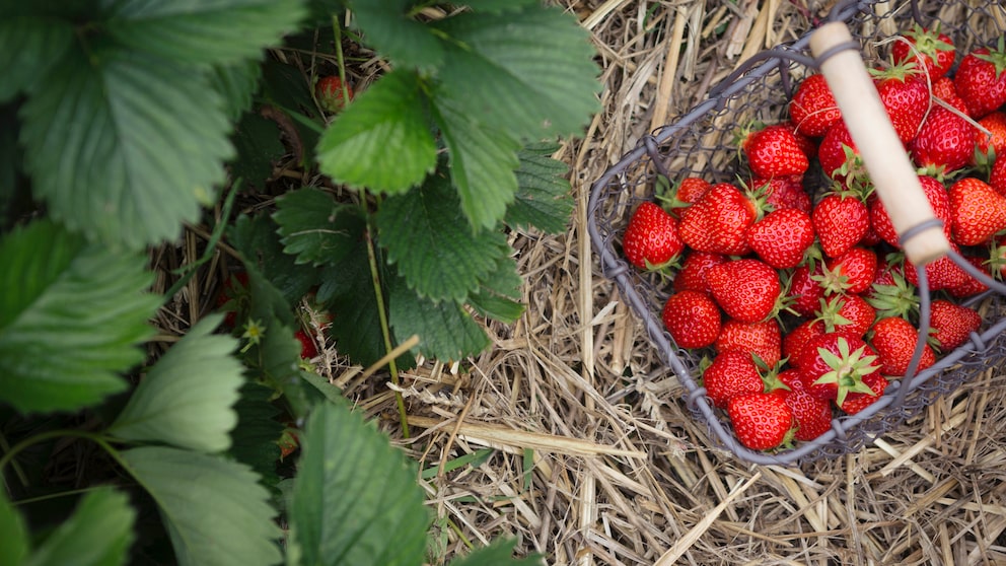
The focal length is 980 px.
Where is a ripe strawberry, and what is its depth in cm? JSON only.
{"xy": [836, 365], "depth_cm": 43.5}
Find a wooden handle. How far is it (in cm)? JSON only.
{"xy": [877, 143], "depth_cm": 35.3}
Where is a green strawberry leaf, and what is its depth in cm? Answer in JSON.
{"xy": [125, 145], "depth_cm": 27.4}
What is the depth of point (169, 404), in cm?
30.2
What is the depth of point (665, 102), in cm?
48.7
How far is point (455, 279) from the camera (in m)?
0.354
